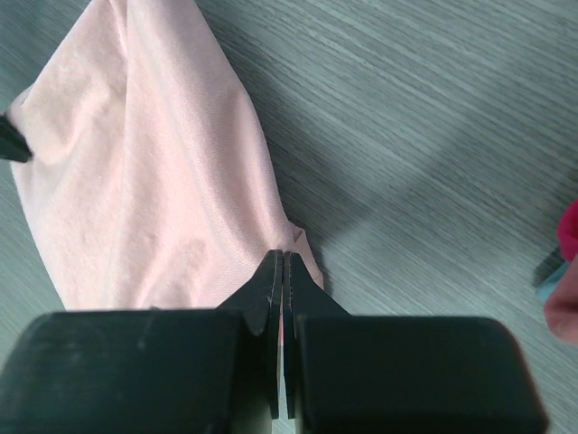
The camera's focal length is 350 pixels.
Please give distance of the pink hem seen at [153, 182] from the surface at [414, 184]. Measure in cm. 16.2 cm
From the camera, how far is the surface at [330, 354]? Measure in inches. 1.3 in
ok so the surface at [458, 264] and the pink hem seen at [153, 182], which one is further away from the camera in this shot the pink hem seen at [153, 182]
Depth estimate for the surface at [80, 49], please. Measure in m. 0.237 m
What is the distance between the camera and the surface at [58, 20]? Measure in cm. 27.1 cm
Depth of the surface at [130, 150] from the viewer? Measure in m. 0.230 m
